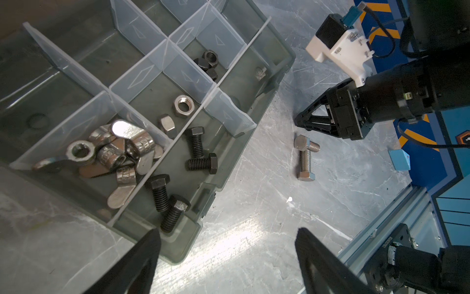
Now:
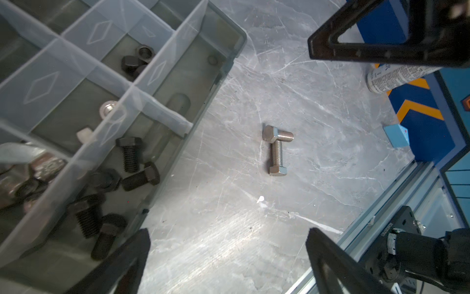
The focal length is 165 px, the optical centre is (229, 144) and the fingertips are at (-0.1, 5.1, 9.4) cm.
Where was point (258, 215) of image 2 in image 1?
[286, 214]
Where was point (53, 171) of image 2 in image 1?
[146, 149]
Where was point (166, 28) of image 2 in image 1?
[239, 41]
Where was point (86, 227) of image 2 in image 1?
[159, 202]
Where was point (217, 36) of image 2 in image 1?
[267, 51]
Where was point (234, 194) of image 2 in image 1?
[269, 191]
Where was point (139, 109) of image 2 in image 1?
[204, 106]
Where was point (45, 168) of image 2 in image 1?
[142, 145]
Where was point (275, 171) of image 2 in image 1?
[305, 176]
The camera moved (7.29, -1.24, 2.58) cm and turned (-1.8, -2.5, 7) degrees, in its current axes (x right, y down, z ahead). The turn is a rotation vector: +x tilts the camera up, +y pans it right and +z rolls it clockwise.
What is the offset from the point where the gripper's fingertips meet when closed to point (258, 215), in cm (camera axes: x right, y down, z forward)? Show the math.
In image 1: (286, 214)
Lens distortion: small
With the camera's turn undone = (286, 214) rotated by (1.8, 2.5, -7) degrees = (301, 201)
Parallax in x = 301 - 258 = 43 px
Pixels from centre = 301 - 229 = 72 px
Depth = (focal length · move right - pixels from centre · move ahead) / parallax = (165 · 7.29 - 72 · 2.58) / 43 = (1202.85 - 185.76) / 43 = 1017.09 / 43 = 23.7 cm
Right of the camera ≈ 4.1 cm
Down from the camera ≈ 9.7 cm
From the fingertips = (right, down, depth) - fingertips = (4.1, 9.7, 23.7) - (-0.1, 5.1, 9.4) = (4.2, 4.6, 14.3) cm
Would the fingertips close on that exact spot? no
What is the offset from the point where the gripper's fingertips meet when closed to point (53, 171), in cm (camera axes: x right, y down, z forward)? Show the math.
In image 1: (146, 149)
Lens distortion: small
With the camera's turn undone = (146, 149) rotated by (1.8, 2.5, -7) degrees = (156, 153)
Parallax in x = 156 - 53 = 103 px
Pixels from centre = 156 - 229 = -73 px
Depth = (focal length · move right - pixels from centre · move ahead) / parallax = (165 · 7.29 - (-73) · 2.58) / 103 = (1202.85 - (-188.34)) / 103 = 1391.19 / 103 = 13.5 cm
Right of the camera = (x - centre x) · depth / focal length = (53 - 229) · 13.5 / 165 = -14.4 cm
Down from the camera = (y - centre y) · depth / focal length = (171 - 144) · 13.5 / 165 = 2.2 cm
From the fingertips = (right, down, depth) - fingertips = (-14.4, 2.2, 13.5) - (-0.1, 5.1, 9.4) = (-14.3, -2.9, 4.1) cm
Would the fingertips close on that exact spot? no
